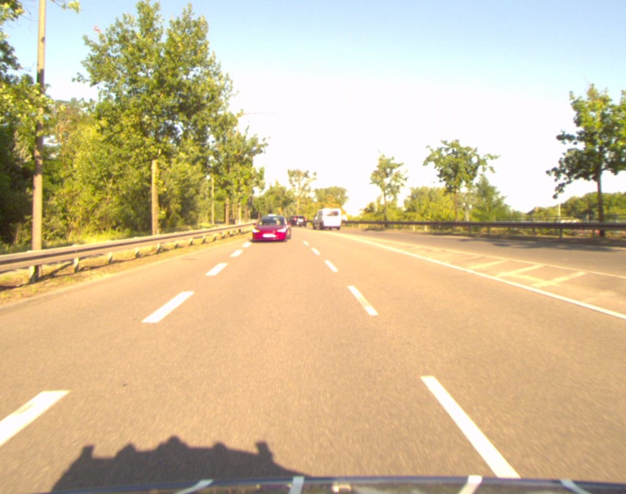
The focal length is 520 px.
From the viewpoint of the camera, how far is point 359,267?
15692 mm

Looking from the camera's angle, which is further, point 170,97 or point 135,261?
point 170,97

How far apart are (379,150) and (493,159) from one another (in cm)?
1378

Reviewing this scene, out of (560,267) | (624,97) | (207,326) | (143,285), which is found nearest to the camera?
(207,326)

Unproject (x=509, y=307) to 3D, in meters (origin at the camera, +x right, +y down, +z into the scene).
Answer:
(3.30, 1.00, 8.98)

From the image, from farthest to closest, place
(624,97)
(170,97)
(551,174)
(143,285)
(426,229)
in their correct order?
1. (426,229)
2. (551,174)
3. (624,97)
4. (170,97)
5. (143,285)

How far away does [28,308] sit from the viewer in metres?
9.65

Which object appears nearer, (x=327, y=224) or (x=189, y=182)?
(x=189, y=182)

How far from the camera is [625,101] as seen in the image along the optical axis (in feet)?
69.1

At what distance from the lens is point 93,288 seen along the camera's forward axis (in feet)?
39.6

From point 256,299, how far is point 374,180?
36805 mm

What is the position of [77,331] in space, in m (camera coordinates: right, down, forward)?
(-3.55, 1.25, 7.84)

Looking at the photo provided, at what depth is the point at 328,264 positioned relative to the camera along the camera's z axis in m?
16.7

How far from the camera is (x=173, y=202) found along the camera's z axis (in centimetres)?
4129

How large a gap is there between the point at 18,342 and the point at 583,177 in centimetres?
2244

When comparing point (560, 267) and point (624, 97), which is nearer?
point (560, 267)

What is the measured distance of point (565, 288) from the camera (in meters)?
10.8

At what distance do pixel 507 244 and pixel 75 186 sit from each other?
23.1m

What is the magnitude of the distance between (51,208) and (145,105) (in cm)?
919

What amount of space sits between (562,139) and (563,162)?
1.10m

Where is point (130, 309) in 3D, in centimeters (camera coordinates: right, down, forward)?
(-333, 113, 949)

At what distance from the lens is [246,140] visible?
30.1m

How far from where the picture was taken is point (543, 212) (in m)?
32.0
